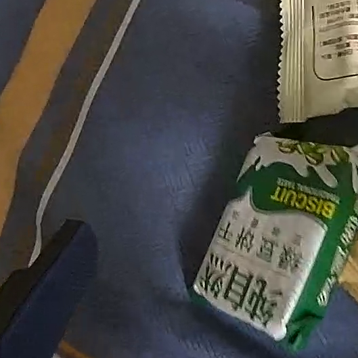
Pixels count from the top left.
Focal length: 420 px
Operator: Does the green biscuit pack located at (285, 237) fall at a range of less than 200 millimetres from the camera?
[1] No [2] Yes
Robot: 2
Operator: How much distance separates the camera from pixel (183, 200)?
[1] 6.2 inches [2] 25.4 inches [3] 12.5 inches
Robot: 1
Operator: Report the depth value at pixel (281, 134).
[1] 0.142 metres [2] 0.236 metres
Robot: 1
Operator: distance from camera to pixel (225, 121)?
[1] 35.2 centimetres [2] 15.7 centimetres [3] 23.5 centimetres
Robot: 2
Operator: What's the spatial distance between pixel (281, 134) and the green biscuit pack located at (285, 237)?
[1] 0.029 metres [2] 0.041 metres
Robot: 2
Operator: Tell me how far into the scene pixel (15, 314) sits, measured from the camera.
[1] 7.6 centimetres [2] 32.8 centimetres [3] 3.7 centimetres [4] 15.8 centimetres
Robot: 1
